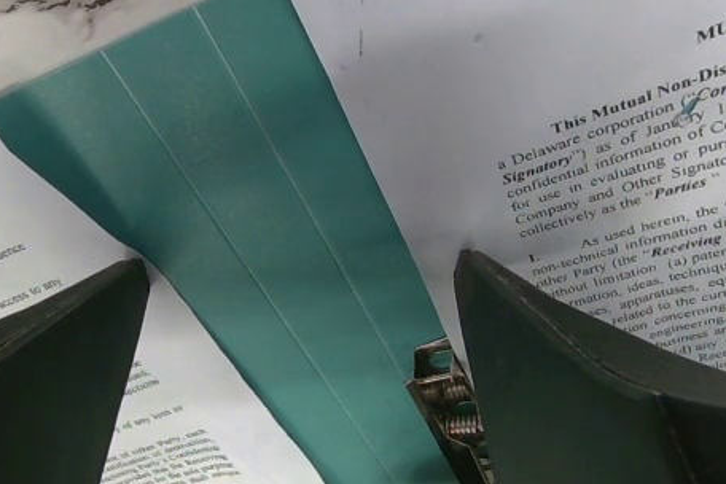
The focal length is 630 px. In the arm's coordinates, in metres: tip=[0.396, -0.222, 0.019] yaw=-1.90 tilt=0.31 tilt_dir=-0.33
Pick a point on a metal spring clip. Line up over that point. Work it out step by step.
Metal spring clip: at (446, 392)
Going straight down, the gripper lands at: (289, 261)
Error right in the image ≈ 0.043 m
Error up in the image ≈ -0.050 m
Image right, in the arm's axes = (cos(yaw), sin(yaw)) = (cos(-1.90), sin(-1.90)) = (-0.323, -0.946)
Image up, in the arm's axes = (-sin(yaw), cos(yaw)) = (0.946, -0.323)
Move = error right * image right + error up * image up = 0.043 * (-0.323, -0.946) + (-0.050) * (0.946, -0.323) = (-0.061, -0.025) m
Goal = tip + move = (0.396, -0.222) + (-0.061, -0.025) = (0.335, -0.247) m
Distance to move = sqrt((-0.061)^2 + (-0.025)^2) = 0.066 m
Lined up already (within 0.02 m)? 0.066 >= 0.02, so no
